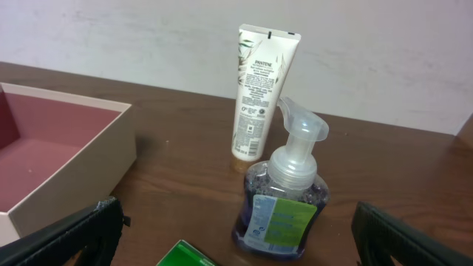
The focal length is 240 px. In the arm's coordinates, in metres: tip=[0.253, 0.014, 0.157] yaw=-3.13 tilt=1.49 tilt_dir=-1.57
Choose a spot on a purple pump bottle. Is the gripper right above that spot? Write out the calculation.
Purple pump bottle: at (284, 199)
Spot straight below the gripper: below the image
Error right in the image ≈ 0.050 m
Error up in the image ≈ 0.084 m
Image right, in the arm's axes = (cos(yaw), sin(yaw)) = (cos(-3.13), sin(-3.13)) = (-1.000, -0.012)
Image up, in the arm's axes = (-sin(yaw), cos(yaw)) = (0.012, -1.000)
Move = error right × image right + error up × image up = 0.050 × (-1.000, -0.012) + 0.084 × (0.012, -1.000) = (-0.049, -0.085) m
New position = tip + move = (0.253, 0.014) + (-0.049, -0.085) = (0.204, -0.071) m
Length of the move = √((-0.049)² + (-0.085)²) = 0.098 m
Lined up (within 0.02 m)? 0.098 ≥ 0.02, so no
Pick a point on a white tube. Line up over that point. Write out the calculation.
White tube: at (260, 92)
Spot straight below the gripper: below the image
Error right in the image ≈ 0.036 m
Error up in the image ≈ 0.233 m
Image right, in the arm's axes = (cos(yaw), sin(yaw)) = (cos(-3.13), sin(-3.13)) = (-1.000, -0.012)
Image up, in the arm's axes = (-sin(yaw), cos(yaw)) = (0.012, -1.000)
Move = error right × image right + error up × image up = 0.036 × (-1.000, -0.012) + 0.233 × (0.012, -1.000) = (-0.033, -0.233) m
New position = tip + move = (0.253, 0.014) + (-0.033, -0.233) = (0.220, -0.219) m
Length of the move = √((-0.033)² + (-0.233)²) = 0.235 m
Lined up before the move (within 0.02 m)? 0.235 ≥ 0.02, so no
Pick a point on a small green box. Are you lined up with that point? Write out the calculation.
Small green box: at (185, 255)
Spot straight below the gripper: below the image
Error right in the image ≈ -0.034 m
Error up in the image ≈ 0.072 m
Image right, in the arm's axes = (cos(yaw), sin(yaw)) = (cos(-3.13), sin(-3.13)) = (-1.000, -0.012)
Image up, in the arm's axes = (-sin(yaw), cos(yaw)) = (0.012, -1.000)
Move = error right × image right + error up × image up = -0.034 × (-1.000, -0.012) + 0.072 × (0.012, -1.000) = (0.035, -0.072) m
New position = tip + move = (0.253, 0.014) + (0.035, -0.072) = (0.288, -0.058) m
Length of the move = √(0.035² + (-0.072)²) = 0.080 m
Lined up (within 0.02 m)? 0.080 ≥ 0.02, so no
